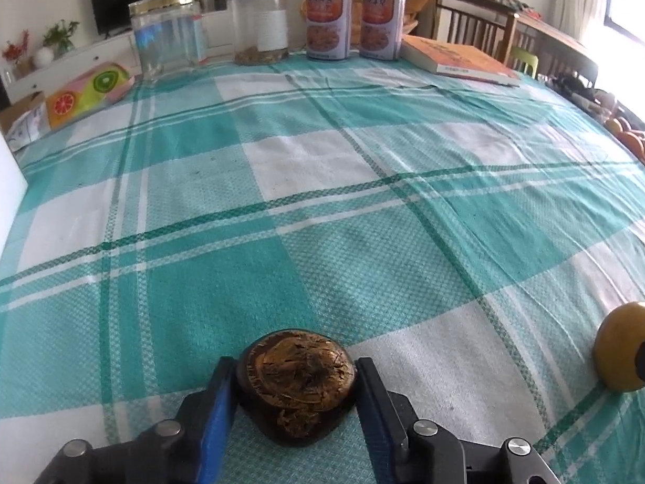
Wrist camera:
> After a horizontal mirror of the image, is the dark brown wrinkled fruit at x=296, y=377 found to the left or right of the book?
right
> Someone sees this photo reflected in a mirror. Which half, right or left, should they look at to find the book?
left
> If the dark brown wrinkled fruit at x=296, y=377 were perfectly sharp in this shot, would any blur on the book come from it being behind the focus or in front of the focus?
behind the focus
